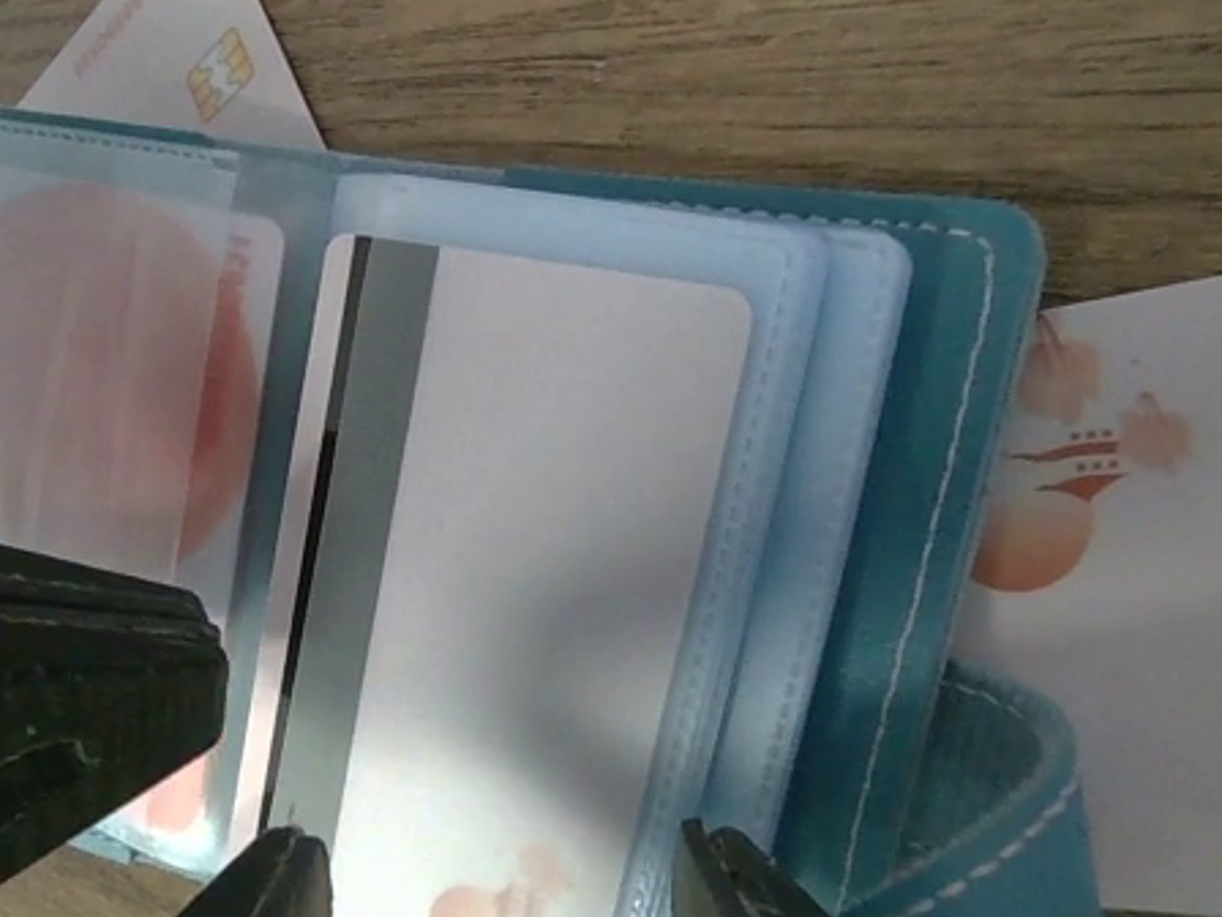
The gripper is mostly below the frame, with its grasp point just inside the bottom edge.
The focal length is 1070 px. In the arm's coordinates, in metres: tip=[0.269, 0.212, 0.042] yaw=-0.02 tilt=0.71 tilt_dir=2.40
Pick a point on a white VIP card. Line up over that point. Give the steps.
White VIP card: pixel (1171, 549)
Where the gripper would land: (587, 845)
Offset right in the picture ≈ 0.050 m
Offset up in the picture ≈ 0.031 m
Picture right, in the arm's axes = (cos(yaw), sin(yaw)) = (cos(-0.02), sin(-0.02)) = (1.000, -0.020)
Picture up, in the arm's axes = (-sin(yaw), cos(yaw)) = (0.020, 1.000)
Move = offset right × picture right + offset up × picture up = 0.050 × (1.000, -0.020) + 0.031 × (0.020, 1.000) = (0.051, 0.030) m
Goal = tip + move = (0.269, 0.212) + (0.051, 0.030) = (0.320, 0.242) m
Length of the move = √(0.051² + 0.030²) = 0.059 m
Lined up already (within 0.02 m)? 0.059 ≥ 0.02, so no
